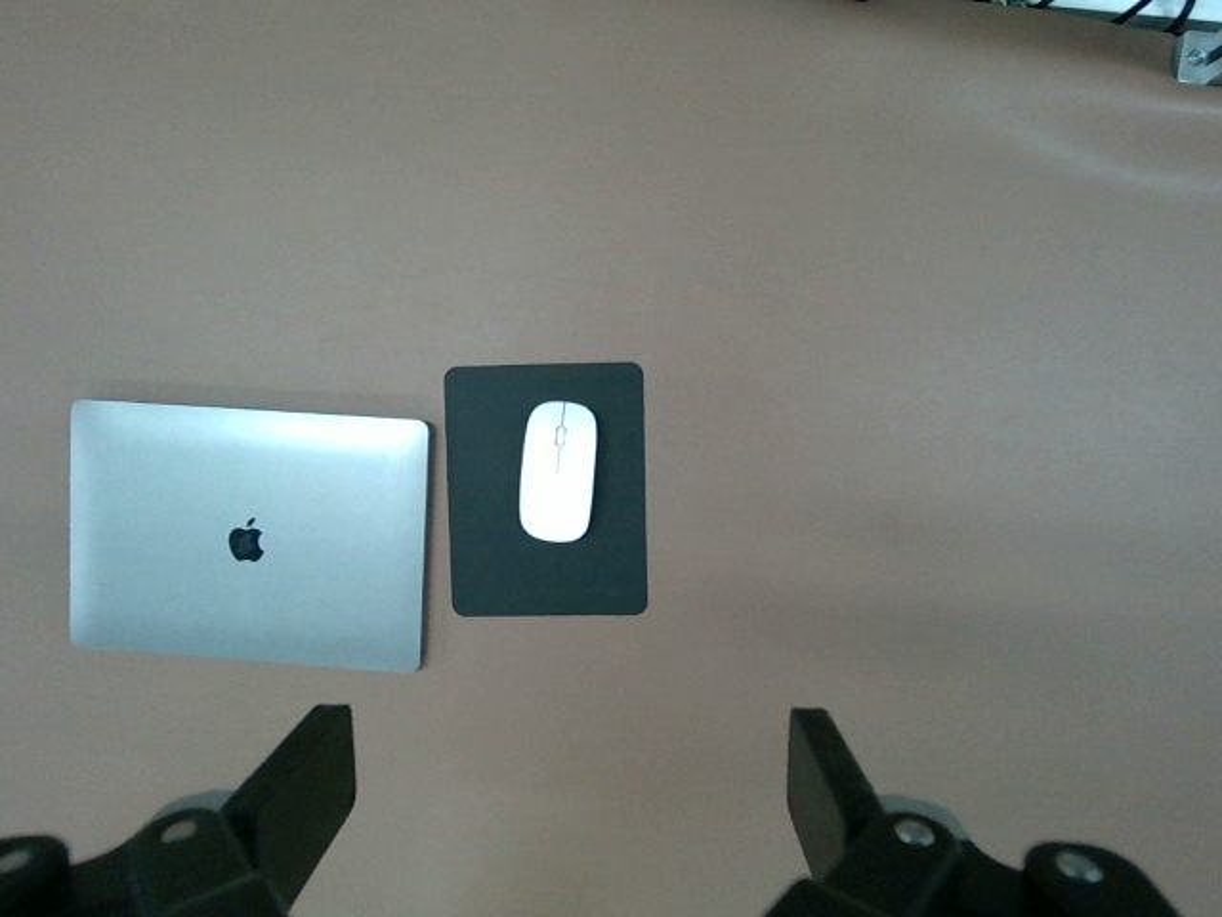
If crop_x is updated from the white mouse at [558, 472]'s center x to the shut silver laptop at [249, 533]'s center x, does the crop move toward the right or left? left
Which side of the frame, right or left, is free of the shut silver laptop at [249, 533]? right
